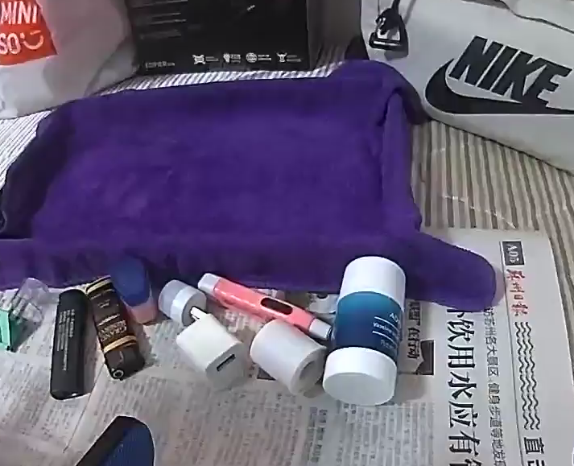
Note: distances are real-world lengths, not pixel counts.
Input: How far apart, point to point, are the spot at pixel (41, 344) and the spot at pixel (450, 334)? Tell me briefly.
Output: 262 millimeters or so.
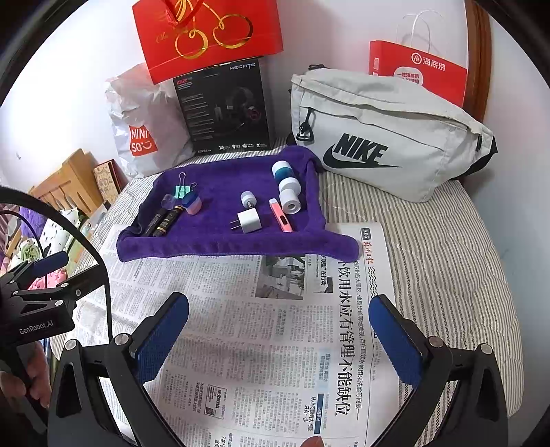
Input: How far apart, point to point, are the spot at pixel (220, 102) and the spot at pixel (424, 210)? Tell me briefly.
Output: 481 millimeters or so.
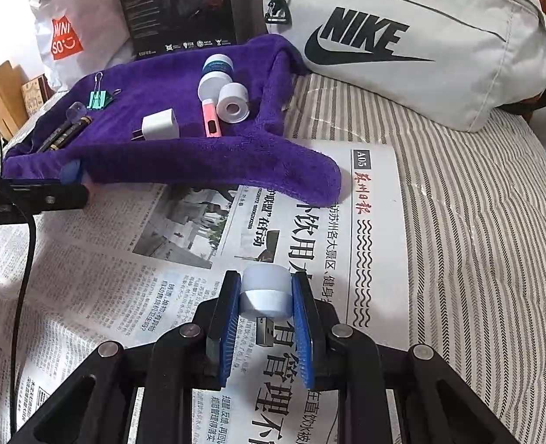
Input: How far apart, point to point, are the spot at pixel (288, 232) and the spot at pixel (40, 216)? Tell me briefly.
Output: 240 millimeters or so.
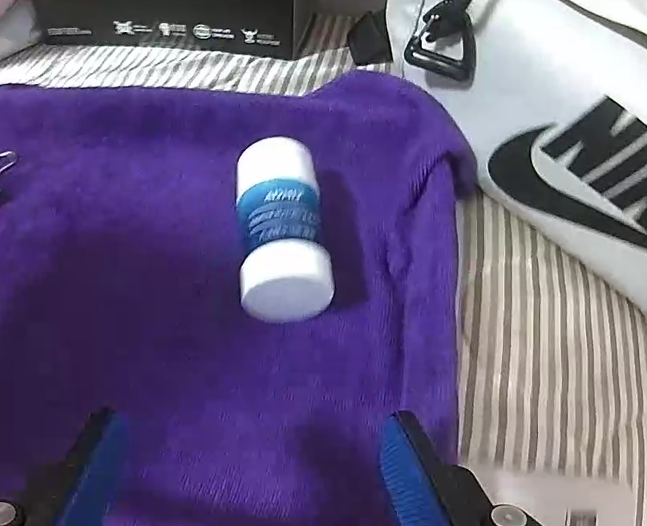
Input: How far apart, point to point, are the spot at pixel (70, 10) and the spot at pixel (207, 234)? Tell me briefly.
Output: 237 millimeters or so.
